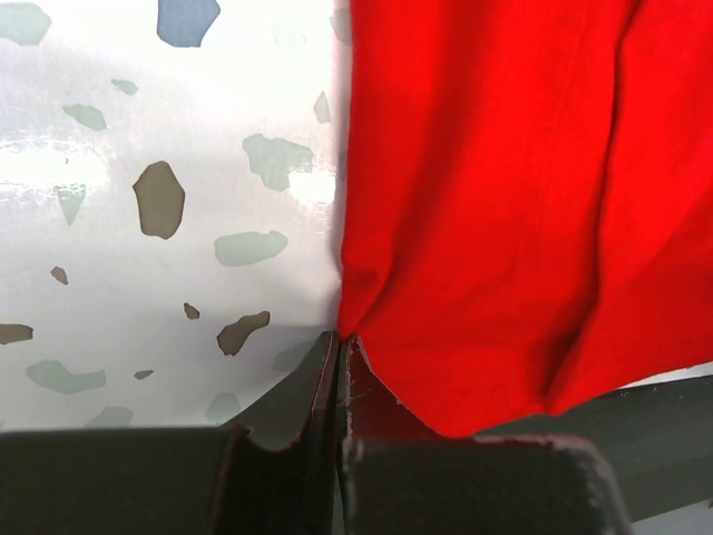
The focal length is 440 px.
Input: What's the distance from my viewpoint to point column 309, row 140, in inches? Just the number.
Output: 4.8
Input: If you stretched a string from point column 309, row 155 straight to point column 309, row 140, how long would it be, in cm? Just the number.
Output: 0.4
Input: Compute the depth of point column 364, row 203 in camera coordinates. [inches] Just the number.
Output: 5.1
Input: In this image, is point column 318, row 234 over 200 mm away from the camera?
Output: no
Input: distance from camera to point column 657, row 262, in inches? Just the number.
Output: 7.1
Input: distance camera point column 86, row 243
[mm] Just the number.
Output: 112
